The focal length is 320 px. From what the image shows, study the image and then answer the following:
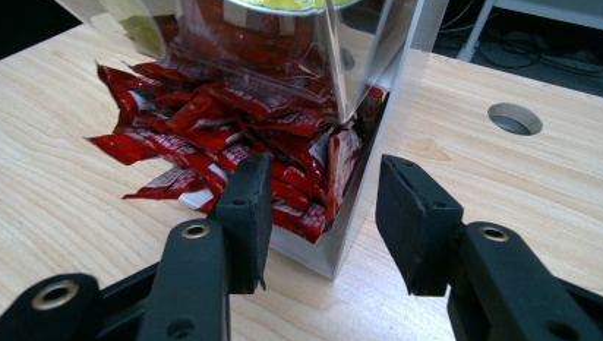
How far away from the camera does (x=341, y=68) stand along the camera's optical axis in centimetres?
8.8

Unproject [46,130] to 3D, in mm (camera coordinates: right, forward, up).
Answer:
(-241, 296, 37)

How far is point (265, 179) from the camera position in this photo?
9.2cm

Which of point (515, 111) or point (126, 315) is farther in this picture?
point (515, 111)

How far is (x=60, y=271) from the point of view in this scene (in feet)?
0.684

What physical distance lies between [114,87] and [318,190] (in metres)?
0.107

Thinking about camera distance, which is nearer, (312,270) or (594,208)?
(312,270)

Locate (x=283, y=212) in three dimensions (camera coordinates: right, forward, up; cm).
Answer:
(-0.8, 13.9, -1.8)

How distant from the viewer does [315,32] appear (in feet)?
0.247

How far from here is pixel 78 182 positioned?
0.257 meters

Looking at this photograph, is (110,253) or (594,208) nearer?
(110,253)

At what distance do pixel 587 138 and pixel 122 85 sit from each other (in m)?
0.385

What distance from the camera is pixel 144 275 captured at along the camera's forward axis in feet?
0.226

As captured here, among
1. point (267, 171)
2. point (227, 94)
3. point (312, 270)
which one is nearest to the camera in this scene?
point (267, 171)

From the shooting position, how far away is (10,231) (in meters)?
0.227

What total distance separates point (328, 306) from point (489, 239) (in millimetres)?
149

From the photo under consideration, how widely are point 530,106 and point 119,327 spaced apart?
39.5cm

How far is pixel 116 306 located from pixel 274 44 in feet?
0.234

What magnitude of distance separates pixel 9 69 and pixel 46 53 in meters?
0.043

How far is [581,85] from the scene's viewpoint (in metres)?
1.484

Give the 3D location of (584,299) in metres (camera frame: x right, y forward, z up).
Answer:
(0.054, 0.061, -0.025)

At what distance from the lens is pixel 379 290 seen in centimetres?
20.3

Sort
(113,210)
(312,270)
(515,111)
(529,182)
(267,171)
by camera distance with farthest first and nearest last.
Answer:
1. (515,111)
2. (529,182)
3. (113,210)
4. (312,270)
5. (267,171)
